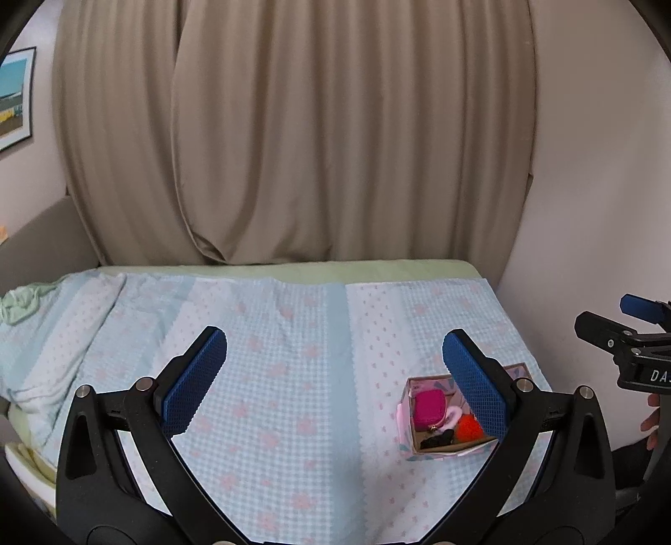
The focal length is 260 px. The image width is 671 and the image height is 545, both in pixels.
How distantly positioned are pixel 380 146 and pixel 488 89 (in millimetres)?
483

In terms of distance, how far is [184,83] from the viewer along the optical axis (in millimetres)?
578

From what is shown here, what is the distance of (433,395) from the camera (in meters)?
0.464

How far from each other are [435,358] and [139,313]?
39.30 inches

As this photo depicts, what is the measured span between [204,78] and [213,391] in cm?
93.1

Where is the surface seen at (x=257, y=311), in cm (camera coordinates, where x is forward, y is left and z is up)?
(77.9, 24.1, -14.6)

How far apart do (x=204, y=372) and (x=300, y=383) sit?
548 mm

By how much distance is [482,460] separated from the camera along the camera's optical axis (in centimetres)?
36.1

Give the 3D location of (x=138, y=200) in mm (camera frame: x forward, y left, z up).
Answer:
(810, 808, 269)

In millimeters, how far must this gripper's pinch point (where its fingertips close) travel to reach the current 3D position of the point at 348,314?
656

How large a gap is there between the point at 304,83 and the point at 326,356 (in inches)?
32.07

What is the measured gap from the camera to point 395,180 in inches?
33.90

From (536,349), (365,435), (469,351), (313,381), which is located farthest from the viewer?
(536,349)

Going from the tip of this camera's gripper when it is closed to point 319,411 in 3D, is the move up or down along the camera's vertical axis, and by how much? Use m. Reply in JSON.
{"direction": "down", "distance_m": 0.294}

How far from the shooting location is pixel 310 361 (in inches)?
24.86

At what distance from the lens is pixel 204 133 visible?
68.5 centimetres

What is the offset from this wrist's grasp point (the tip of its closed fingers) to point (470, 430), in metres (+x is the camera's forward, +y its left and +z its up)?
(0.253, -0.277, -0.299)

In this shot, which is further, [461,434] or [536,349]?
[536,349]

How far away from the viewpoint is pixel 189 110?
0.636 meters

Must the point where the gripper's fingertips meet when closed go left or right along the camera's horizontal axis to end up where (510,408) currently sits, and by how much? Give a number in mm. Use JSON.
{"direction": "right", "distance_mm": 55}

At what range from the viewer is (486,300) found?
31.39 inches

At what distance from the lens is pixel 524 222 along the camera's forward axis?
801mm

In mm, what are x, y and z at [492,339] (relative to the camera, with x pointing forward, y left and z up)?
(650, -483, -225)

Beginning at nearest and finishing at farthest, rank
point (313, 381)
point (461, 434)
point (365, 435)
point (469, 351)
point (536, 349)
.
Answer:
1. point (469, 351)
2. point (461, 434)
3. point (365, 435)
4. point (313, 381)
5. point (536, 349)

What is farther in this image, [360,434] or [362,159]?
[362,159]

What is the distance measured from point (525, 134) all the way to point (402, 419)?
1016 mm
